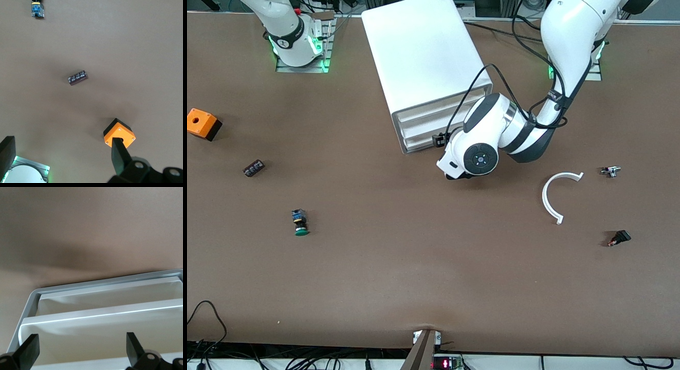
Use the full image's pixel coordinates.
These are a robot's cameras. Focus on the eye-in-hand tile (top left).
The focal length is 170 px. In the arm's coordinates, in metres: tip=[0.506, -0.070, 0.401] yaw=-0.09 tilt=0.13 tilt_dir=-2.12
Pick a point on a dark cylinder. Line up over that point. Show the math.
Dark cylinder: pixel (78, 77)
Going straight down, the gripper lands at: (78, 71)
Offset right in the picture ~ 0.000 m
Offset up in the picture ~ -0.017 m
Picture right, in the arm's axes = (cos(yaw), sin(yaw)) = (cos(-0.09), sin(-0.09)) = (0.996, -0.090)
Picture up, in the arm's axes = (-sin(yaw), cos(yaw)) = (0.090, 0.996)
Move = offset right * picture right + offset up * picture up = 0.000 * (0.996, -0.090) + (-0.017) * (0.090, 0.996) = (-0.002, -0.017) m
Goal = tip + move = (0.506, -0.070) + (-0.002, -0.017) = (0.504, -0.087) m
Length of the move = sqrt((-0.002)**2 + (-0.017)**2) = 0.017 m
Lined up before the move (within 0.02 m)? 0.017 < 0.02, so yes
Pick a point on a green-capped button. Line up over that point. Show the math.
Green-capped button: pixel (36, 4)
Going straight down, the gripper lands at: (78, 71)
Offset right in the picture ~ -0.118 m
Offset up in the picture ~ 0.204 m
Picture right, in the arm's axes = (cos(yaw), sin(yaw)) = (cos(-0.09), sin(-0.09)) = (0.996, -0.090)
Picture up, in the arm's axes = (-sin(yaw), cos(yaw)) = (0.090, 0.996)
Move = offset right * picture right + offset up * picture up = -0.118 * (0.996, -0.090) + 0.204 * (0.090, 0.996) = (-0.099, 0.214) m
Goal = tip + move = (0.506, -0.070) + (-0.099, 0.214) = (0.407, 0.144) m
Length of the move = sqrt((-0.099)**2 + 0.214**2) = 0.236 m
Lined up before the move (within 0.02 m)? 0.236 >= 0.02, so no
